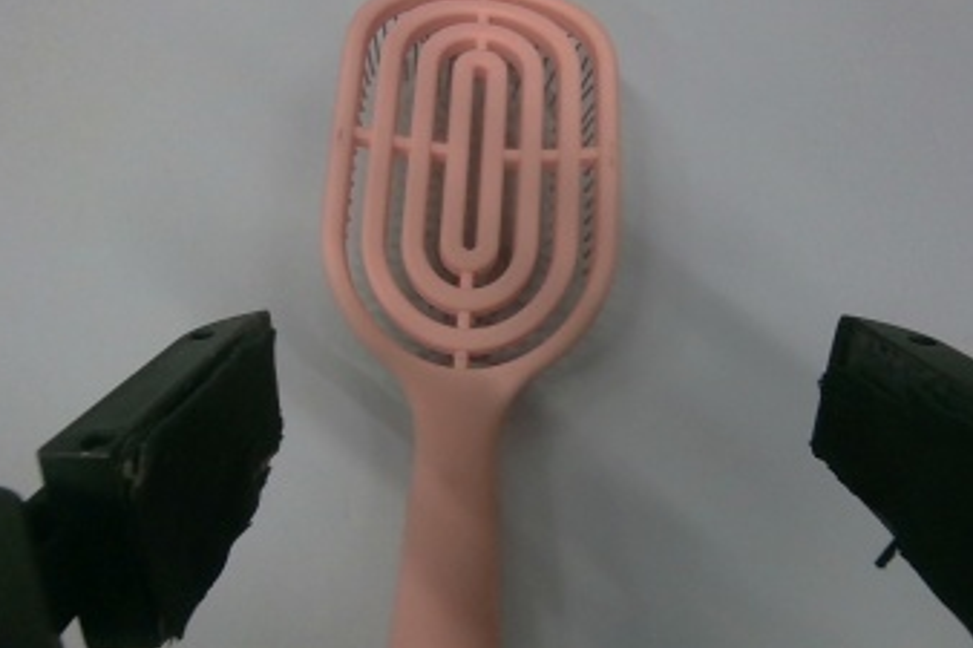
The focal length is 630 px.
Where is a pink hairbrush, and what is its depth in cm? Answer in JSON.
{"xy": [473, 217], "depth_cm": 15.8}
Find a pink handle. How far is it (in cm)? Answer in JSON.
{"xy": [447, 603], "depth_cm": 14.4}
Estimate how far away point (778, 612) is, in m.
0.17
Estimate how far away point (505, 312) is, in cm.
15.6
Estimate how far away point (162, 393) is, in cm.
6.7
